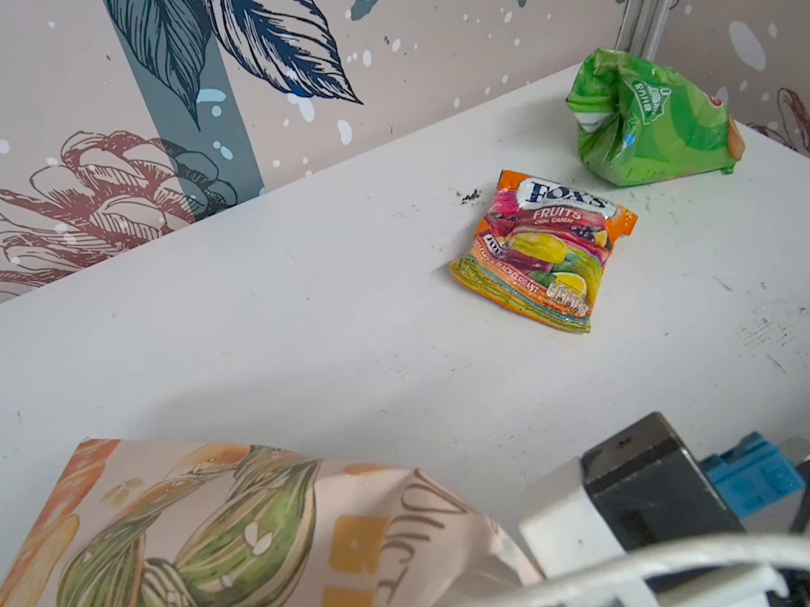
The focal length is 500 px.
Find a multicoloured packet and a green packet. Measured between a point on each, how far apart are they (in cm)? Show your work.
Multicoloured packet: at (550, 228), depth ≈ 45.3 cm
Green packet: at (653, 130), depth ≈ 47.3 cm
Offset in the image plane ≈ 14.0 cm
Depth offset = 47.3 - 45.3 = 2.0 cm
Distance = √(offset in the image plane² + depth offset²) = √(14.0² + 2.0²) = 14.1 cm
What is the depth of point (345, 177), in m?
0.58
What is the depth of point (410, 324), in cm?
45.0
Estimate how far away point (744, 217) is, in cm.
49.4
